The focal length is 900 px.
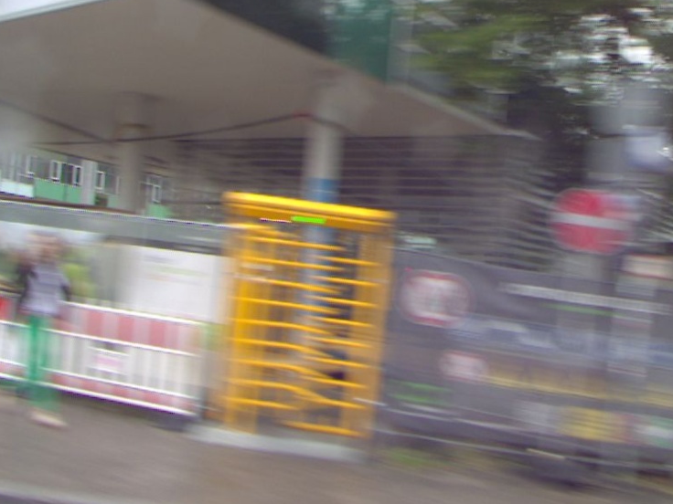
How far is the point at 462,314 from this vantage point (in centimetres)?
910

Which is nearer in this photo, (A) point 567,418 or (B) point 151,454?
(B) point 151,454

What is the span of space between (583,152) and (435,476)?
489cm

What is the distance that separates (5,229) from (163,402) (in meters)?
2.96

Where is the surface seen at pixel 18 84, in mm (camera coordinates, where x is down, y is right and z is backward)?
(-2821, -5566, -17017)

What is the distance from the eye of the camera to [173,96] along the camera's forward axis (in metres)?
16.8

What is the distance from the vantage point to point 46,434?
27.5ft

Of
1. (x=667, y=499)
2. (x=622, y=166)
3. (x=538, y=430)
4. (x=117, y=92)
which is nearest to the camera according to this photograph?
(x=667, y=499)

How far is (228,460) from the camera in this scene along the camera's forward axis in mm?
7752

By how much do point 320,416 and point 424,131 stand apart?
7.96 m

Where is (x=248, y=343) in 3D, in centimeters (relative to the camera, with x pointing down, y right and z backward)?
(86, -83, -877)

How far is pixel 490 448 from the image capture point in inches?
367

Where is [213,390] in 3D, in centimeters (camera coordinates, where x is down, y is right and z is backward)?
(137, -124, -940)

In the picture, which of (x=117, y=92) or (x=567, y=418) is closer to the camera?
(x=567, y=418)

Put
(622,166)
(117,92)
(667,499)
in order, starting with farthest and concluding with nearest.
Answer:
1. (117,92)
2. (622,166)
3. (667,499)

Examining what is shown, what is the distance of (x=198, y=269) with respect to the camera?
9453mm

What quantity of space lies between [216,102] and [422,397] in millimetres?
9183

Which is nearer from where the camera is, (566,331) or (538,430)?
(566,331)

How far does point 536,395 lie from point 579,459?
963 millimetres

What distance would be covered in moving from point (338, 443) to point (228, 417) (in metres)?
1.28

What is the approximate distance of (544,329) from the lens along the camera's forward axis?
9.02 meters

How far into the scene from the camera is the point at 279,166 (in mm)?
23979

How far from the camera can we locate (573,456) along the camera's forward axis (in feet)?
32.5
